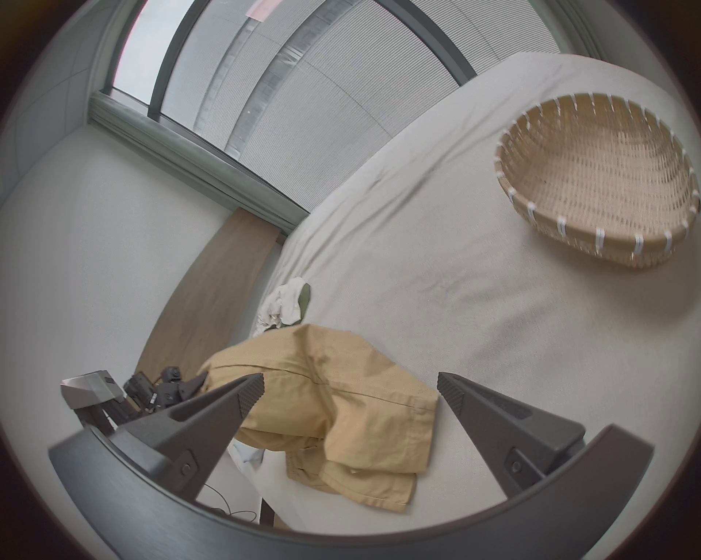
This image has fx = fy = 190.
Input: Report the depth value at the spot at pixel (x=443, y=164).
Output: That's 37.8 centimetres.
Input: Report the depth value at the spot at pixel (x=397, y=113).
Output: That's 83.7 centimetres.
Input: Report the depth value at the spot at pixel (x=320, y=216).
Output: That's 99.4 centimetres.
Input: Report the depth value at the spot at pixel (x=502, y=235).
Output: That's 20.4 centimetres.
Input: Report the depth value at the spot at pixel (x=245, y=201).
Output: That's 121.6 centimetres.
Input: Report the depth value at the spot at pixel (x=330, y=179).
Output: That's 119.7 centimetres.
